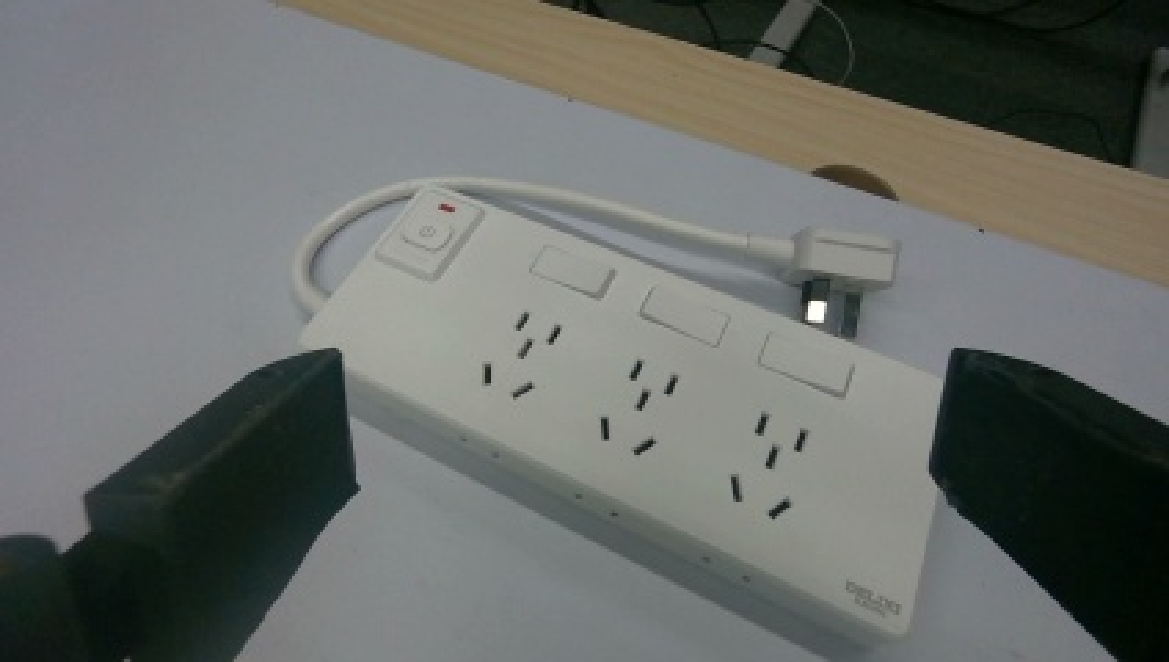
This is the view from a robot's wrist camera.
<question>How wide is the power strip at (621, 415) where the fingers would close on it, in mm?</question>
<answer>88 millimetres</answer>
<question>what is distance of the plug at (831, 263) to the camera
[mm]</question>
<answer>212 millimetres</answer>
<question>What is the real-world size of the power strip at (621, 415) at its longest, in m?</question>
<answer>0.211 metres</answer>
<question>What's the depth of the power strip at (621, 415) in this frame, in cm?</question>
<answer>19.4 centimetres</answer>
